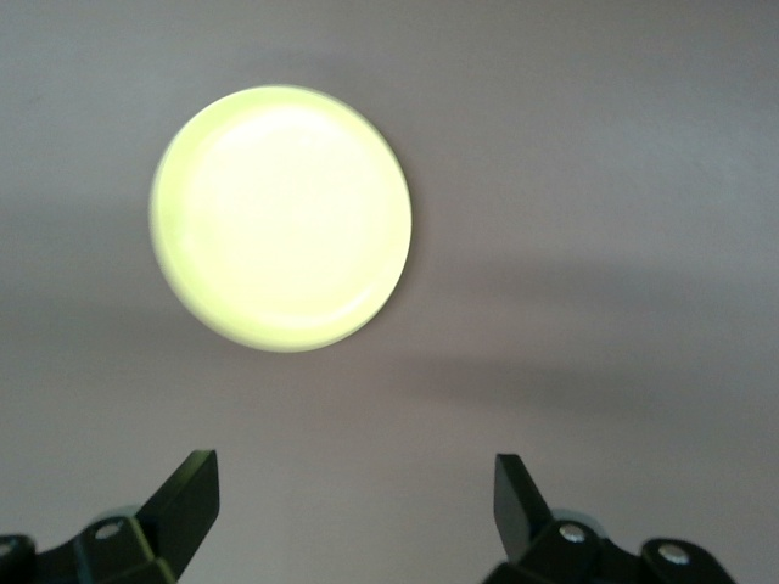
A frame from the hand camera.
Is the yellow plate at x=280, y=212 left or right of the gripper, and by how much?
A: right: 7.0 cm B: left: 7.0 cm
B
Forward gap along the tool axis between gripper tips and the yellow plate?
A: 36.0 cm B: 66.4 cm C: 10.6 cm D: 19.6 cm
D
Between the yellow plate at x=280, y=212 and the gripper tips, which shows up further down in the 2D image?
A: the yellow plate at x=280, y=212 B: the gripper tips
B
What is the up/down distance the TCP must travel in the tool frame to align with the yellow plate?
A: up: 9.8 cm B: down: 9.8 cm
A
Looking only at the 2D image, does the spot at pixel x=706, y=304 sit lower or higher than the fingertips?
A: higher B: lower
A
